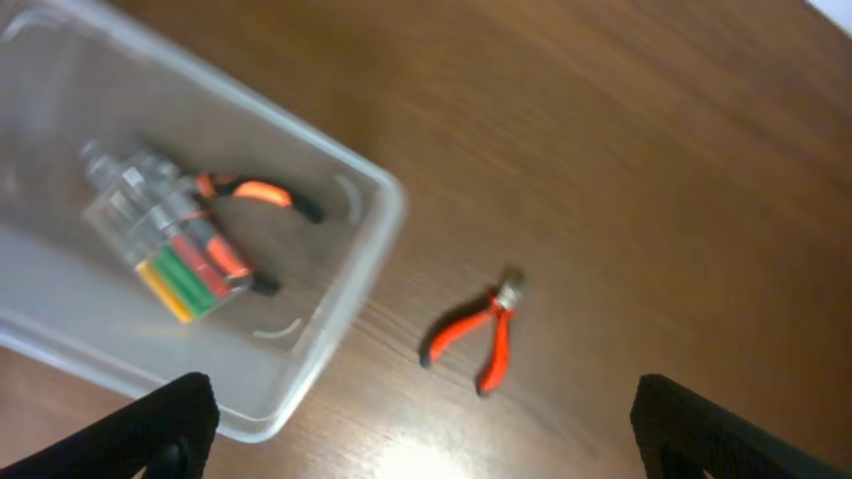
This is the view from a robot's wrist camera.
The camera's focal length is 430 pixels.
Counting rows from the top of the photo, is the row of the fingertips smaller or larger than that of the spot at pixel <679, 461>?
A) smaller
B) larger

A

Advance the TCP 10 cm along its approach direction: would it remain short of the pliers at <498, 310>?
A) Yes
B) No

A

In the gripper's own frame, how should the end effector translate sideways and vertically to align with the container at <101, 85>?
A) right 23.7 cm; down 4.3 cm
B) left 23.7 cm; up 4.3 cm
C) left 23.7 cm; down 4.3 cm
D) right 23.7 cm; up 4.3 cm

B

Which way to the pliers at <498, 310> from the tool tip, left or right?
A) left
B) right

B

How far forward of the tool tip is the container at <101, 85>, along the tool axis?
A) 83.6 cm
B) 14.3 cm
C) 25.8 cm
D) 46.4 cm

C

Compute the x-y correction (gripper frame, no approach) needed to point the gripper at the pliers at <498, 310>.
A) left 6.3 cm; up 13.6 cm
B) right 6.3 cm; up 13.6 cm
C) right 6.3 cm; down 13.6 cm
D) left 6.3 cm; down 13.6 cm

C

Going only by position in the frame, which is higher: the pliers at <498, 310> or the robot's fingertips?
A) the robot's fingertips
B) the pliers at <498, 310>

B

